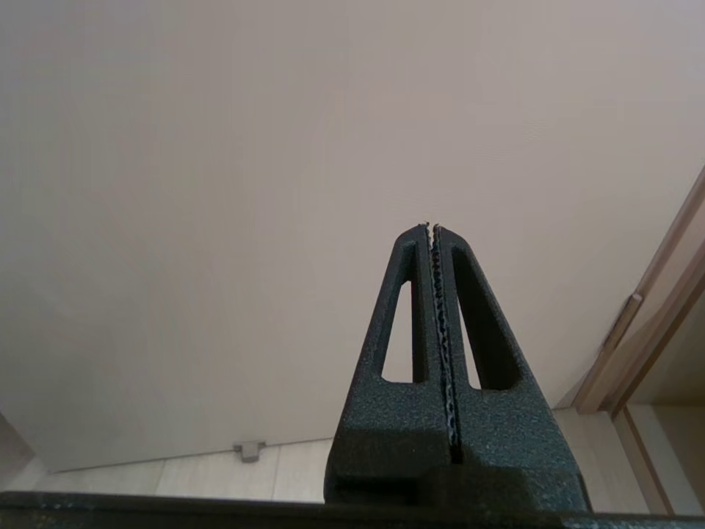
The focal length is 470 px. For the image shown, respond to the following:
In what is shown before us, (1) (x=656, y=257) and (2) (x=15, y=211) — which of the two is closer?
(2) (x=15, y=211)

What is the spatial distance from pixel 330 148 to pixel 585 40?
22.3cm

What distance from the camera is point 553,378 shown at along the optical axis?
0.752 meters

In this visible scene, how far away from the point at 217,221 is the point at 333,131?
0.135m

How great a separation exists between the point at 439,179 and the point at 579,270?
0.248 meters

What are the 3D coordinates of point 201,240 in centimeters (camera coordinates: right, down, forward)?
(-13.9, -2.2, 44.9)

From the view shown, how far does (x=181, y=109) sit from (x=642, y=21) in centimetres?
36.8

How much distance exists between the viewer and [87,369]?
1.816 ft

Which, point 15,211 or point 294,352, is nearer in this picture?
point 15,211

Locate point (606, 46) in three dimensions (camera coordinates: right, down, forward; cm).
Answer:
(20.7, -17.8, 37.1)

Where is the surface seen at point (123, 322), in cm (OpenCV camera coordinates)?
(-23.8, 6.1, 51.0)

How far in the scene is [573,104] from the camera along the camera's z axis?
0.405 metres

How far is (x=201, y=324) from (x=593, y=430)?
706 millimetres

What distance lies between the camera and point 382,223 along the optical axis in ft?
1.533

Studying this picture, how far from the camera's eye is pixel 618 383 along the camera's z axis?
0.776 m

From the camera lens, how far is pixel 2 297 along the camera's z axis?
46.4cm

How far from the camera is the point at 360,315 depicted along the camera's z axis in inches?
22.02

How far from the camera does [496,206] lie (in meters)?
0.472

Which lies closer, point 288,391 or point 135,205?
point 135,205

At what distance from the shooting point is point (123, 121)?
1.197 ft

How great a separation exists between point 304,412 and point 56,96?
0.501m
